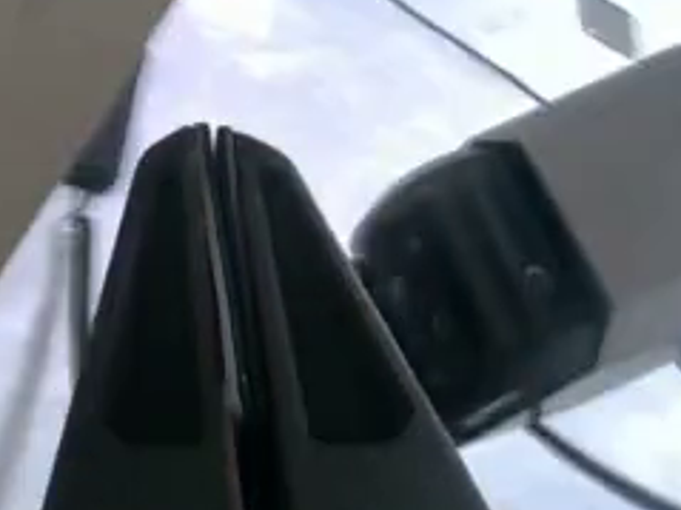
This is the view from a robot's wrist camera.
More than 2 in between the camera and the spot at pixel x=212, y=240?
yes

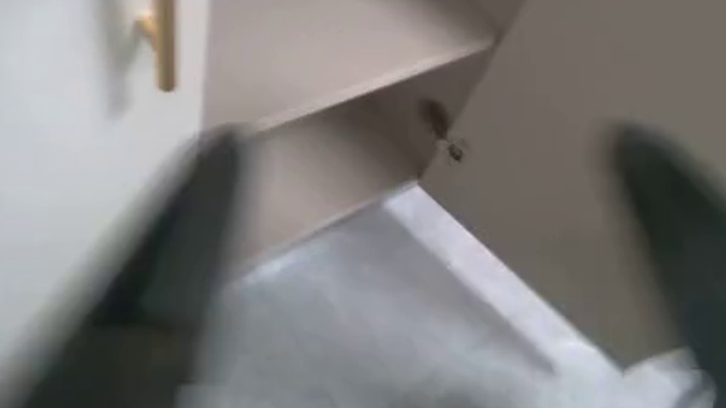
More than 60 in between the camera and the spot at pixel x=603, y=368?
no

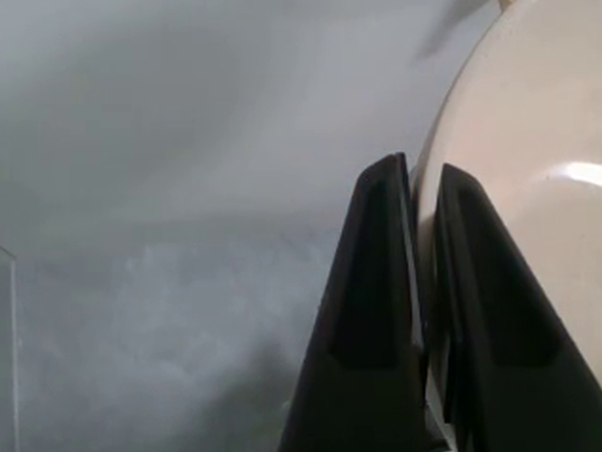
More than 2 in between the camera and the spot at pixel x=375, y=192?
yes

